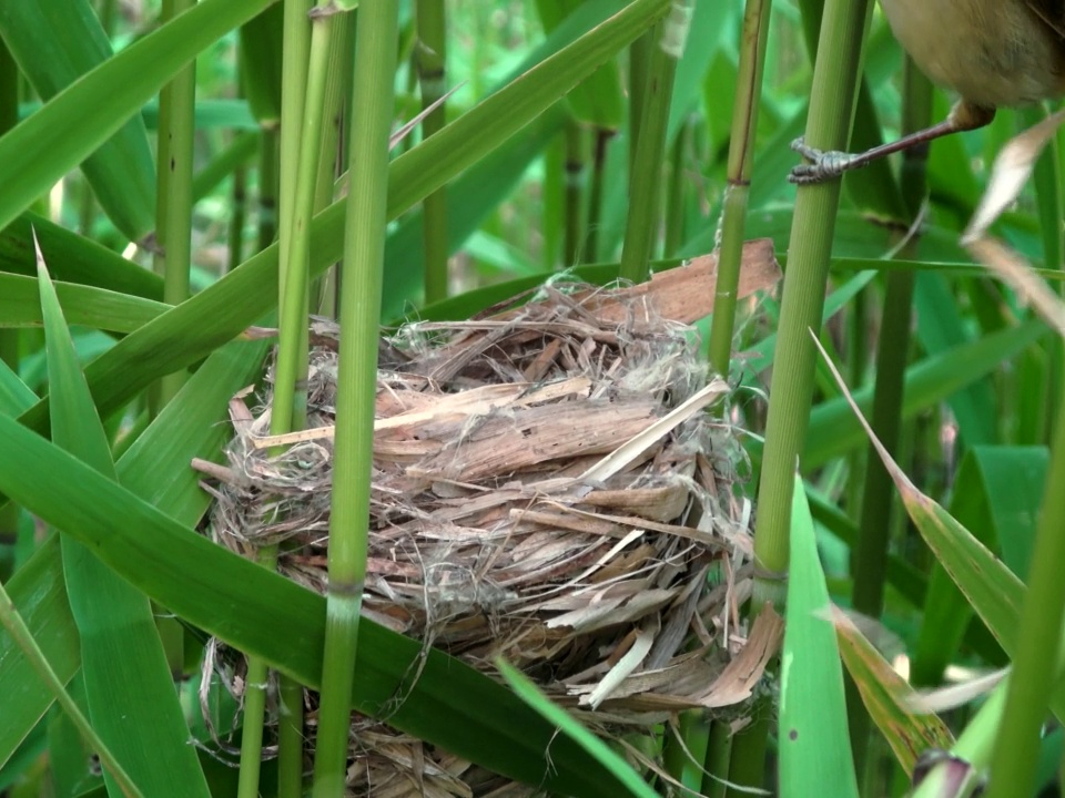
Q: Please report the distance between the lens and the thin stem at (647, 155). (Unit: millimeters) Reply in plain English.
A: The z-distance from the camera to the thin stem at (647, 155) is 365 mm.
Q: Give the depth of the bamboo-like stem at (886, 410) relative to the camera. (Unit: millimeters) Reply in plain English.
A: The distance from the camera to the bamboo-like stem at (886, 410) is 448 mm.
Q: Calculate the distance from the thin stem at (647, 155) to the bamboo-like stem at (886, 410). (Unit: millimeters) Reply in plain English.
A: A string stretched from the thin stem at (647, 155) to the bamboo-like stem at (886, 410) would measure 115 mm.
